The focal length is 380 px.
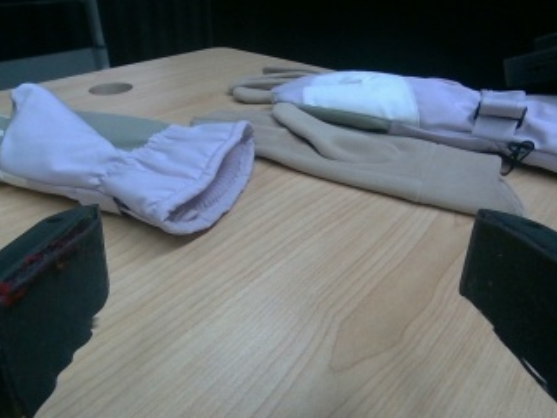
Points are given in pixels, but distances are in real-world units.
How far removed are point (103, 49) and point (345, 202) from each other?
0.875m

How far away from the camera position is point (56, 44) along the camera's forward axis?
84.2 centimetres

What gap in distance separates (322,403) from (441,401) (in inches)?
1.67

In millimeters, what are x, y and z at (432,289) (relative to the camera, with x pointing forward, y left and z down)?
(185, -73, 38)

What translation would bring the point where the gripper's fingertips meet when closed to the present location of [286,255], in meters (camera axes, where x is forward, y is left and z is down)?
(0.086, -0.003, 0.017)

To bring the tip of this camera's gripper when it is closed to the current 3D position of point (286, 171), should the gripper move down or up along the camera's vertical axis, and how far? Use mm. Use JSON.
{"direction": "up", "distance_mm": 35}

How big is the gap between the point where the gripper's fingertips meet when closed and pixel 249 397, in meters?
0.065

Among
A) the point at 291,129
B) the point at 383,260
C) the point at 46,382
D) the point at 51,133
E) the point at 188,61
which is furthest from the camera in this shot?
the point at 188,61

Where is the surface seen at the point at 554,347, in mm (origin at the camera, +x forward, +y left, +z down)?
(71, -49, 25)

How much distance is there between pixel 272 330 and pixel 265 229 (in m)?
0.071

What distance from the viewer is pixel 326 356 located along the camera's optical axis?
15.1 cm

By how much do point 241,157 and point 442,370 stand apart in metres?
0.169

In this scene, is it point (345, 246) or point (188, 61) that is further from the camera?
point (188, 61)

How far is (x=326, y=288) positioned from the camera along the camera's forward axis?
18.2 centimetres

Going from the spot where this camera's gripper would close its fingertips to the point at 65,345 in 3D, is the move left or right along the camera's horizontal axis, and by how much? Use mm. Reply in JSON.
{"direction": "left", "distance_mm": 42}

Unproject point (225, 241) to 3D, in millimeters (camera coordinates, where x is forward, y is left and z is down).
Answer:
(207, 30, 18)

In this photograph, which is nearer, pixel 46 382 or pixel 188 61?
pixel 46 382

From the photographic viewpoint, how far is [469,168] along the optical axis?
28.2cm

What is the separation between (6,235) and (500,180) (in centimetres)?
31.7

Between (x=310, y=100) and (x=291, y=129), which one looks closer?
(x=291, y=129)

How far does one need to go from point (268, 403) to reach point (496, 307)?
0.278ft

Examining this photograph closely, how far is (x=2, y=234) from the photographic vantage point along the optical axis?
7.90 inches

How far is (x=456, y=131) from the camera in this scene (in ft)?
0.977

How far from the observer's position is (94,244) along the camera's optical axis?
0.260 feet

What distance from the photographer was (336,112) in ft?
1.016

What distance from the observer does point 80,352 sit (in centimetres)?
14.3

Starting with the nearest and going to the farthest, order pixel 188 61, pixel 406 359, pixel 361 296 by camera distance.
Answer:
pixel 406 359
pixel 361 296
pixel 188 61
